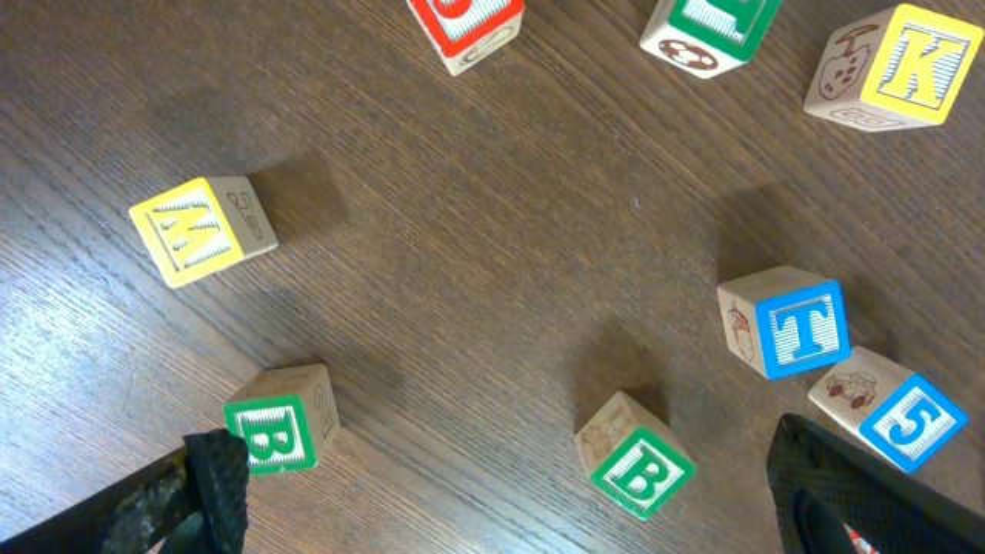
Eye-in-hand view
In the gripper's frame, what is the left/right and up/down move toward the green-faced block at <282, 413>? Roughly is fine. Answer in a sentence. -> The in-plane displacement from the gripper axis to the green-faced block at <282, 413> amounts to 3 inches left and 2 inches down.
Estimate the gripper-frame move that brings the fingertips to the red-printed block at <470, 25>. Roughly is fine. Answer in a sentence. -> Measured from the fingertips in the gripper frame, the red-printed block at <470, 25> lies 0 inches left, 3 inches up and 4 inches forward.
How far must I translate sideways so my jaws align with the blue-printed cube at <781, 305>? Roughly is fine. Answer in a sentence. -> The off-center distance of the blue-printed cube at <781, 305> from the gripper centerline is 4 inches right.
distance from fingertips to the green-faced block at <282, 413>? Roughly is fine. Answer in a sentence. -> The gap from the gripper tips to the green-faced block at <282, 413> is around 5 inches.
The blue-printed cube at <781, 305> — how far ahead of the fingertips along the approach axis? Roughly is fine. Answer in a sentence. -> Only counting the approach direction, the blue-printed cube at <781, 305> is forward of the fingertip plane by 3 inches.
